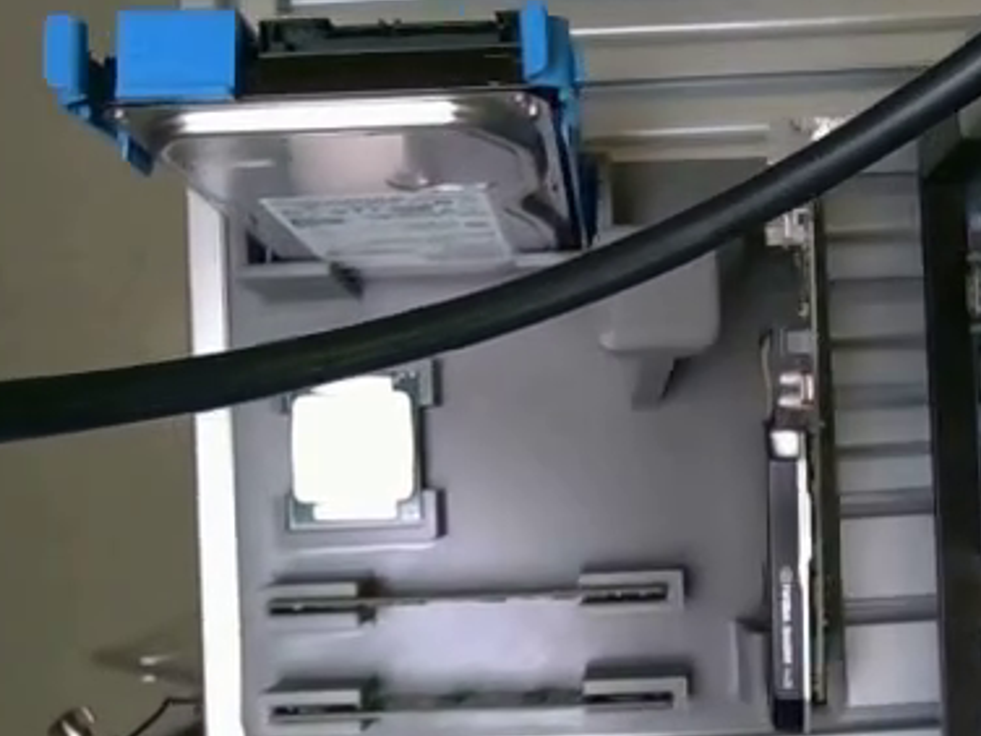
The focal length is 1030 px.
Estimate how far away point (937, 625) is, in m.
0.370
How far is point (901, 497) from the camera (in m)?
0.379
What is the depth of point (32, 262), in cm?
125.4
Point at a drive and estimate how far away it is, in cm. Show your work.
Pixel: (358, 118)
Edge pixels: (122, 145), (576, 139)
Apparent span = √((576 − 122)² + (145 − 139)²) = 454 px
Actual span ≈ 11.0 cm
Distance = focal length × actual span ÷ apparent span = 1030 × 11.0 ÷ 454 = 25.0 cm
